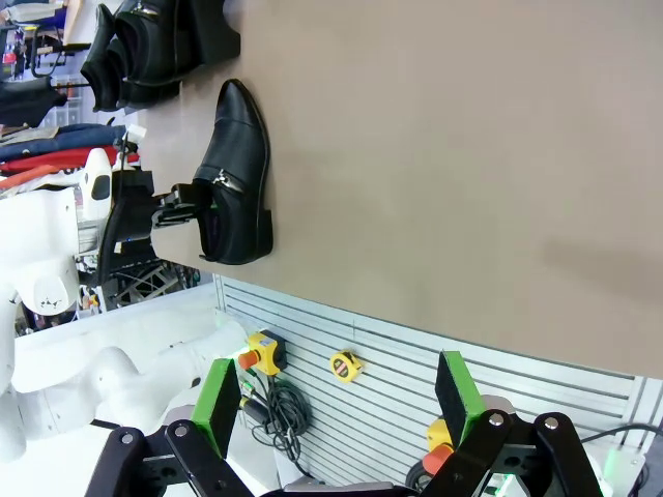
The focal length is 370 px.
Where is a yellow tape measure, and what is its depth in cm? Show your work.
Location: (346, 364)
Endpoints: (334, 354), (356, 377)
Span in pixels = √((356 - 334)² + (377 - 354)²) = 32 px
True span ≈ 6.1 cm
Distance = focal length × true span / span in pixels = 370 × 6.1 / 32 = 70.5 cm
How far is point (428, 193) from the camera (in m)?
0.360
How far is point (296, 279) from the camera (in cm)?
53.7
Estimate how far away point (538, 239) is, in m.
0.292
